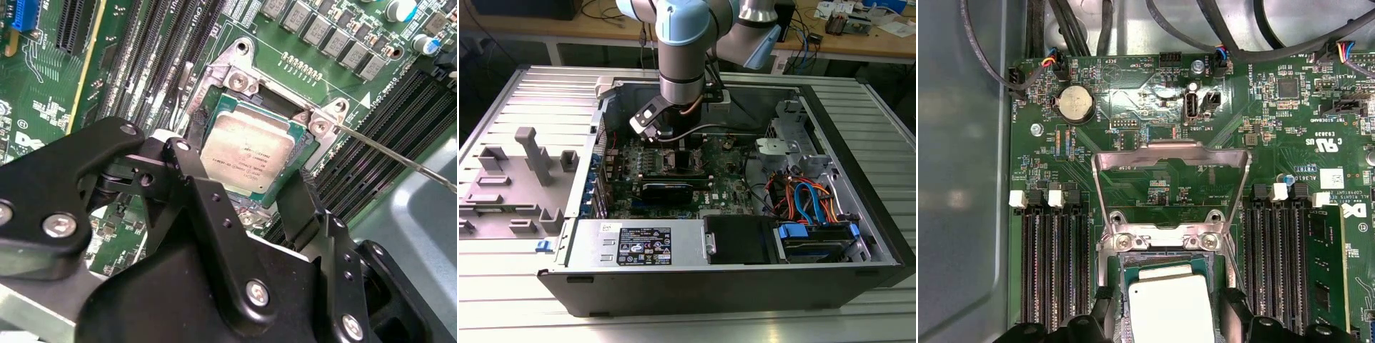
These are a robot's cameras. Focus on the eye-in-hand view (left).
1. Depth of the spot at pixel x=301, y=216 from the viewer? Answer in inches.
5.2
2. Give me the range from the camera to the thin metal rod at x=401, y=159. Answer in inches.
4.0
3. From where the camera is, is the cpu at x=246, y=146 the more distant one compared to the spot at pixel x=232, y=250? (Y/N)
Y
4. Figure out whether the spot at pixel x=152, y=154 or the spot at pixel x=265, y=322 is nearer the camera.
spot at pixel x=265, y=322
